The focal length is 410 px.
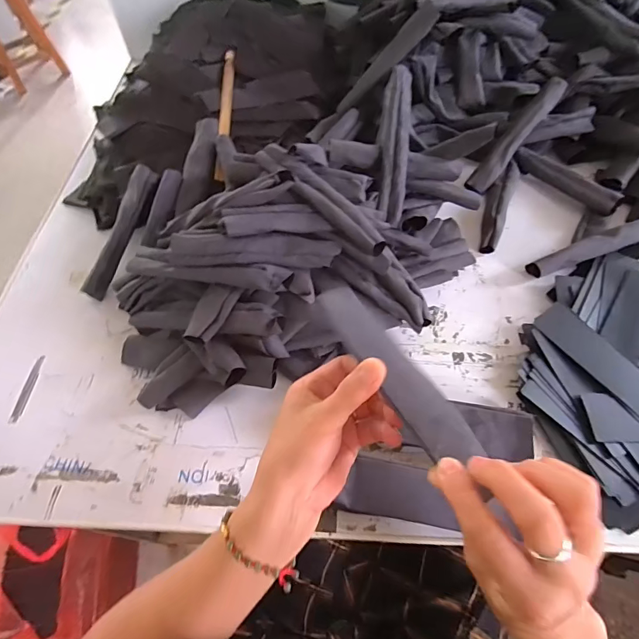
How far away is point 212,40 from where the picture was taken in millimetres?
668

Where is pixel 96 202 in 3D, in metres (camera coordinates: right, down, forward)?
(-0.324, -0.171, 0.597)

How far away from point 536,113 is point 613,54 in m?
0.172

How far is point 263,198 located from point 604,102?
578 millimetres

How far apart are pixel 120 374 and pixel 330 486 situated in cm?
30.1

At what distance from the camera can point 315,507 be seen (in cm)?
29.9

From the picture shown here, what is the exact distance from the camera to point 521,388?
0.450 m

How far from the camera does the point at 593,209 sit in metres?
0.574

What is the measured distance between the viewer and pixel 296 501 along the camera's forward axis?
0.937 feet

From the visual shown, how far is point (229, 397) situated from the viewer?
0.457 m

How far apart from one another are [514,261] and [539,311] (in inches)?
3.29

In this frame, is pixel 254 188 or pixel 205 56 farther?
pixel 205 56

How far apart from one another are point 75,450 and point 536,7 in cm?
91.2

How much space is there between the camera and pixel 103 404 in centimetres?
45.8

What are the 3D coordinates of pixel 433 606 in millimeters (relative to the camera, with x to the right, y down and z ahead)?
(126, 318, 453)

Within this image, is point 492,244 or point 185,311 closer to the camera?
point 185,311

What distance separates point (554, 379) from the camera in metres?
0.449

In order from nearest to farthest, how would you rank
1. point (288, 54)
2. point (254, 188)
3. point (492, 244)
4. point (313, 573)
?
point (254, 188)
point (313, 573)
point (492, 244)
point (288, 54)

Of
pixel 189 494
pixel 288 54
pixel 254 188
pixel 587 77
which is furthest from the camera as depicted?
pixel 288 54

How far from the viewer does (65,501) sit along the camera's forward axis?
1.335ft

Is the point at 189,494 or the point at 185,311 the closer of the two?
the point at 189,494

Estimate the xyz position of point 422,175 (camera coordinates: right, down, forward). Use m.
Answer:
(0.139, -0.194, 0.550)

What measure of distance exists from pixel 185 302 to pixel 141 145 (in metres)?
0.279
